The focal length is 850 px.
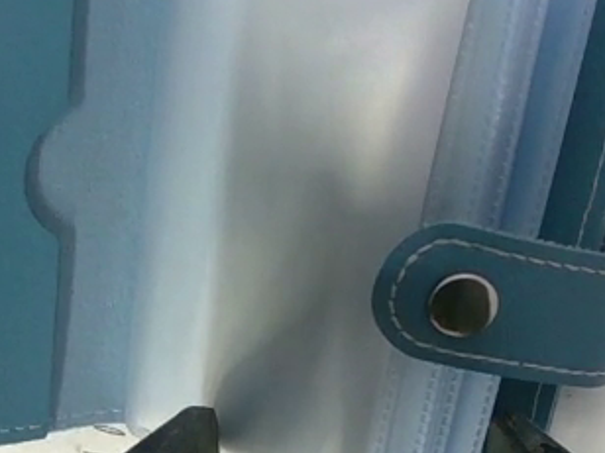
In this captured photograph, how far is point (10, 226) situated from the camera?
0.483ft

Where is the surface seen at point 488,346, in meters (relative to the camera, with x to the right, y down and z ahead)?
(0.027, 0.017, 0.121)

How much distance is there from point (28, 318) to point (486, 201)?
0.083 m

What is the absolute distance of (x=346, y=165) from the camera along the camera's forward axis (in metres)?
0.135

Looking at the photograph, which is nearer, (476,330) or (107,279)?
(476,330)

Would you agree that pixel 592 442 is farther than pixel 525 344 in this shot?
Yes

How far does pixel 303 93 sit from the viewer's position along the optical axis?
13.8 cm

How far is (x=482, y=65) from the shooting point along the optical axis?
126 mm

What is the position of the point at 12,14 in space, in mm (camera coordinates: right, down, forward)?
(-44, -32, 138)

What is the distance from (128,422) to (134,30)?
77 mm

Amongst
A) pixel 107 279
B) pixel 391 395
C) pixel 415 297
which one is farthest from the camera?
pixel 107 279

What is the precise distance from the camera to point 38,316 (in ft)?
0.506

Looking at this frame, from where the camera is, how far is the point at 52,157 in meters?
0.149

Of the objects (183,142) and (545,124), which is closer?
(545,124)

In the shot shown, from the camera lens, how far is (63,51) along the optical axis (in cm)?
14.5

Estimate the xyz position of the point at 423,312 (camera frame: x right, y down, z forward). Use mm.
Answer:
(17, 12, 118)

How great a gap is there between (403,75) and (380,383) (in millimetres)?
49

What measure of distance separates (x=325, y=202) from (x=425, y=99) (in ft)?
0.075

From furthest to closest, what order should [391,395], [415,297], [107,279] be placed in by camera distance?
[107,279]
[391,395]
[415,297]

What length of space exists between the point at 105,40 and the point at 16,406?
67 mm

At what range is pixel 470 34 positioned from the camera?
12.6cm

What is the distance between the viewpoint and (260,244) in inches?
5.73
